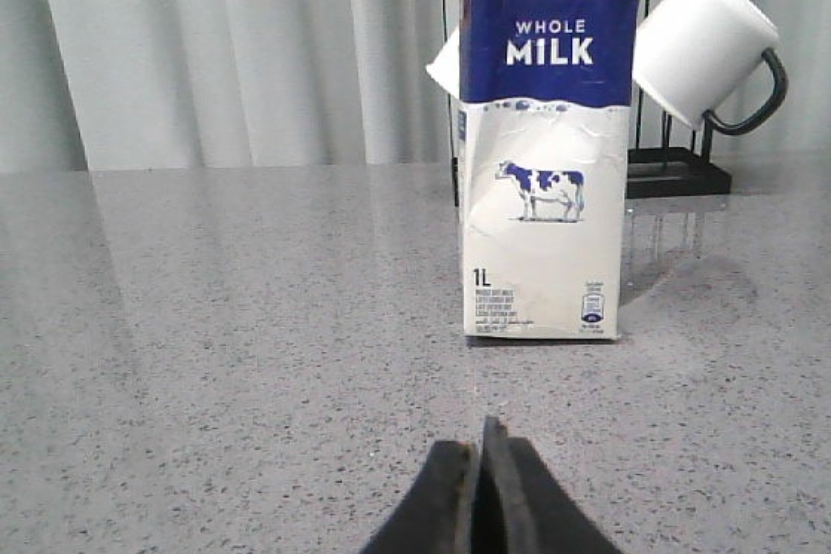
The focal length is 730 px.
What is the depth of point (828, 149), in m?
0.75
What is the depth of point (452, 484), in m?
0.10
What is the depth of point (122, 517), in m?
0.25
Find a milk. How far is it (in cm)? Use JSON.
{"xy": [546, 61], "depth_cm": 30.5}
